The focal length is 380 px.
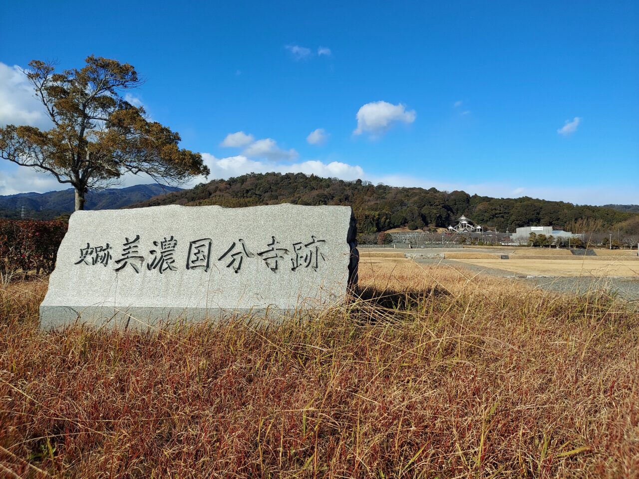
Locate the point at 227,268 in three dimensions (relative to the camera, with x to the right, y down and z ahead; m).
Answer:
(-1.05, 0.33, 4.29)

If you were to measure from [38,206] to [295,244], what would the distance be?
81.0 meters

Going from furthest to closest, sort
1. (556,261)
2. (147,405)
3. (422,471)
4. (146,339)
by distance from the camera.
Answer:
1. (556,261)
2. (146,339)
3. (147,405)
4. (422,471)

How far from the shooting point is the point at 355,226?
463cm

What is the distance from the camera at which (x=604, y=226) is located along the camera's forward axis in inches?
1641

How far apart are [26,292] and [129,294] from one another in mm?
1635

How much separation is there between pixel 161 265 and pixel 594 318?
476 centimetres

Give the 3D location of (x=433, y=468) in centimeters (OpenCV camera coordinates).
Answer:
(54, 108, 179)

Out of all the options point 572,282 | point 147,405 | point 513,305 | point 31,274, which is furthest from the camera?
point 572,282

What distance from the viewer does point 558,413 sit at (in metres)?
2.07

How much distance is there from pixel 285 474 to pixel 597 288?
191 inches

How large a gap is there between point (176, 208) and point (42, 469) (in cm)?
331

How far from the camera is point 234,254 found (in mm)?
4344

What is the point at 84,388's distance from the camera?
242 centimetres

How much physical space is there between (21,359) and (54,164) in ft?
48.8

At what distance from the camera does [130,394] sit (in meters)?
2.34

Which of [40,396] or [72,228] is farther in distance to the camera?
[72,228]

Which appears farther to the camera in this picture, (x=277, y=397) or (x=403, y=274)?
(x=403, y=274)

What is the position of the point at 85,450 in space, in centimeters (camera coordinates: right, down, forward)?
(-123, 111, 198)

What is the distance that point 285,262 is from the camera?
14.0 feet

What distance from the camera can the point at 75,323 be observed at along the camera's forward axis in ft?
12.2

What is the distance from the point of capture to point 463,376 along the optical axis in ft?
7.84

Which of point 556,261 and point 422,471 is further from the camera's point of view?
point 556,261
